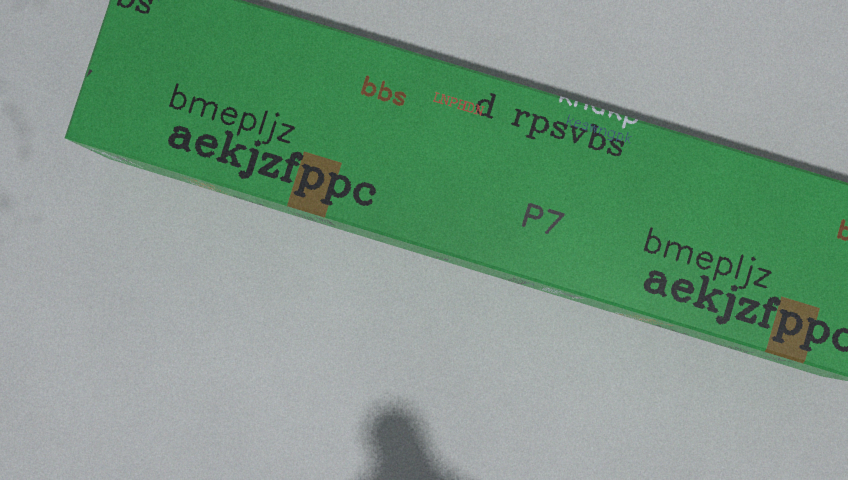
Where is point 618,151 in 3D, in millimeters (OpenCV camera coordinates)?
(48, -22, 260)

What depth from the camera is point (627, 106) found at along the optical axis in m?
0.301

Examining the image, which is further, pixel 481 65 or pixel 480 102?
pixel 481 65

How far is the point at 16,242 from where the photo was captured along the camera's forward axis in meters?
0.299

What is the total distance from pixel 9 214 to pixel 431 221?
12.6cm

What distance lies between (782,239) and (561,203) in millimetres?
55

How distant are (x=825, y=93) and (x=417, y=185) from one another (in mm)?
126

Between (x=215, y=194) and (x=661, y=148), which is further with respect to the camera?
(x=215, y=194)

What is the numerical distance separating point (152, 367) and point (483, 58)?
5.03 inches

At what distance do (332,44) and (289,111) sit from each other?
0.020m

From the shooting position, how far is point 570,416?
29.5 centimetres

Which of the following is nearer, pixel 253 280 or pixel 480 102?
pixel 480 102

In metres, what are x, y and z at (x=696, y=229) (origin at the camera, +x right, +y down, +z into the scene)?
(0.067, -0.003, 0.259)

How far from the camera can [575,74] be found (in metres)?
0.301

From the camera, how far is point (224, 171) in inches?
10.25

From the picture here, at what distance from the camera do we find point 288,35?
26.2 cm

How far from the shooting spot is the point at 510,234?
0.259 m

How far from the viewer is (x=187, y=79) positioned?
0.262m

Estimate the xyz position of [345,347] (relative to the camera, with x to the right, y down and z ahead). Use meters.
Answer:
(-0.022, 0.030, 0.297)

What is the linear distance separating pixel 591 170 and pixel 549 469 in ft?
0.289

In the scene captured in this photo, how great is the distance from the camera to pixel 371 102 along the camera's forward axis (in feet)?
0.857
